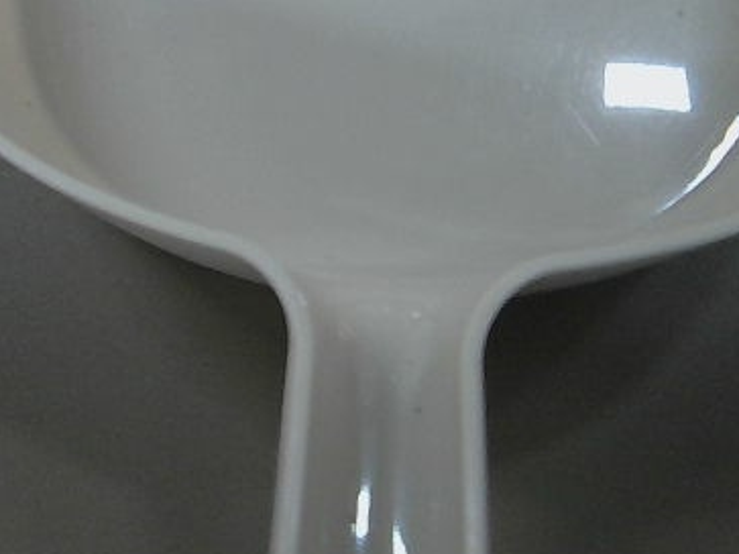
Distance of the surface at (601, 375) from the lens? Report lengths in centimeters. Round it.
22 centimetres

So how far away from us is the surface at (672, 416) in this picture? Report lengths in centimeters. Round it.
22 centimetres

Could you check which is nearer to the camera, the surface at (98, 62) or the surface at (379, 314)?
The surface at (379, 314)

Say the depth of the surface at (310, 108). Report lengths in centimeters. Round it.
23 centimetres

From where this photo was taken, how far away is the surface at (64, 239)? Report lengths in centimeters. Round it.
22 centimetres

